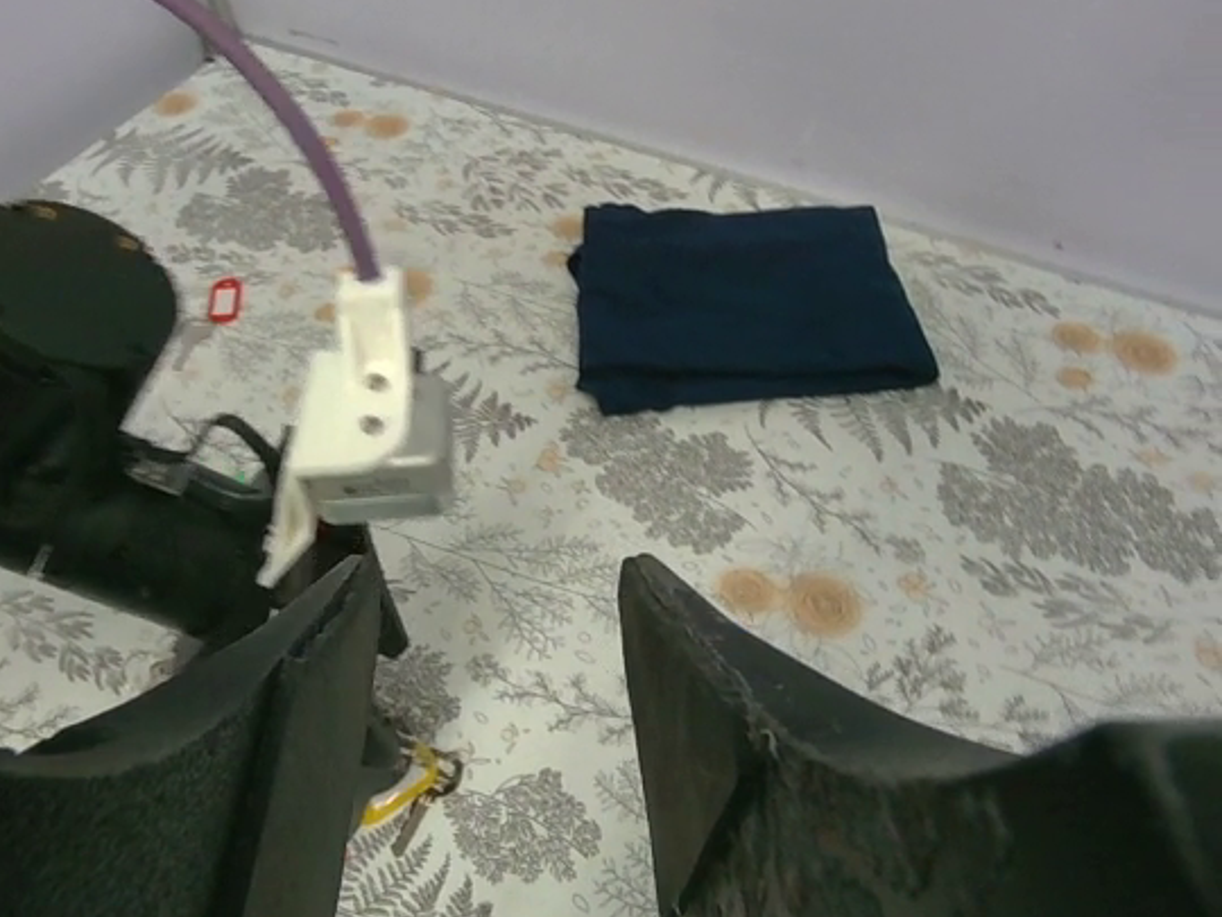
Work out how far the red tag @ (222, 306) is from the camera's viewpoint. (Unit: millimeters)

655 millimeters.

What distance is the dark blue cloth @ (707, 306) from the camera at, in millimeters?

591 millimeters.

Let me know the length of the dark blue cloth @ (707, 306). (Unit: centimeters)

21.8 centimeters.

